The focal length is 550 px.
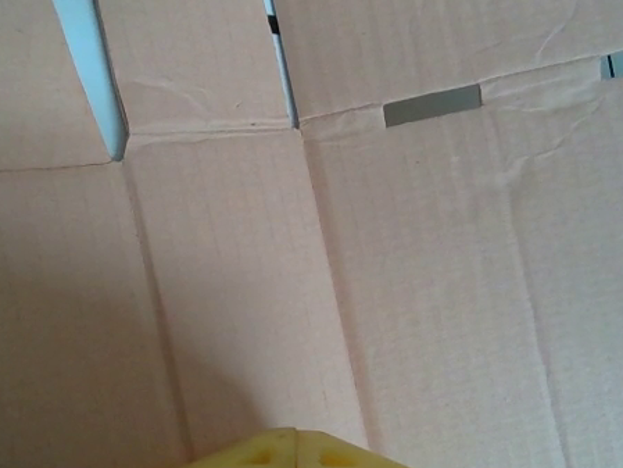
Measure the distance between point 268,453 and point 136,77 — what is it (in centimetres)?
6.4

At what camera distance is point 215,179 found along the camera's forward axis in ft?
0.316

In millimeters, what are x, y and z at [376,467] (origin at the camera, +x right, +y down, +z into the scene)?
(9, 33, 76)

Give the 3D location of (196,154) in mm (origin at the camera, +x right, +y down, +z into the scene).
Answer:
(-20, -14, 95)

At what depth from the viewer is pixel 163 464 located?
0.083 m

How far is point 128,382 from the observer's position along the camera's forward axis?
0.268ft

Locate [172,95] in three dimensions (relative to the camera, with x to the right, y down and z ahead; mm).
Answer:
(-24, -24, 94)

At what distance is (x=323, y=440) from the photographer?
0.277 ft

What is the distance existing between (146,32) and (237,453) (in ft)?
0.230

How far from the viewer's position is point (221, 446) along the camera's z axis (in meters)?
0.089

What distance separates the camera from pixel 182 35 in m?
0.098

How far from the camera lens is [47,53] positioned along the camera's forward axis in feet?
0.269

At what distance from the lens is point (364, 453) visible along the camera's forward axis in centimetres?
8.0

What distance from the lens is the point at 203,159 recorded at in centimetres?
9.5

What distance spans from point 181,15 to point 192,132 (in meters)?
0.022
